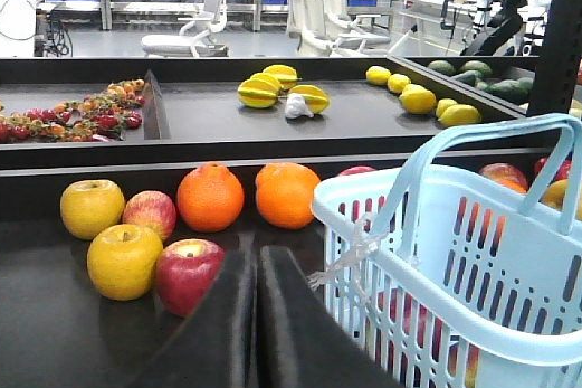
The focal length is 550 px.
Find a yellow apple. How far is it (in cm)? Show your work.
Position in the image: (92, 204)
Edges: (64, 222), (118, 187)
Span in the image = sqrt((118 - 64)^2 + (222 - 187)^2) = 64 px
Physical span ≈ 8.0 cm
Distance from the camera = focal length * physical span / span in the image = 550 * 8.0 / 64 = 68.8 cm
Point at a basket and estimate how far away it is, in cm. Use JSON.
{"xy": [506, 291], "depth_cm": 55.1}
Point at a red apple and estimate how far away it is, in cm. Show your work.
Position in the image: (188, 265)
Edges: (167, 307), (201, 239)
Span in the image = sqrt((201 - 167)^2 + (307 - 239)^2) = 76 px
Physical span ≈ 7.8 cm
Distance from the camera = focal length * physical span / span in the image = 550 * 7.8 / 76 = 56.4 cm
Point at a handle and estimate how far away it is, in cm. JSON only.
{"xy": [573, 142], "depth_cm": 47.6}
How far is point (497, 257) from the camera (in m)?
0.559
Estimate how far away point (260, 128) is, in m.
1.212
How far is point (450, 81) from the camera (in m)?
1.415
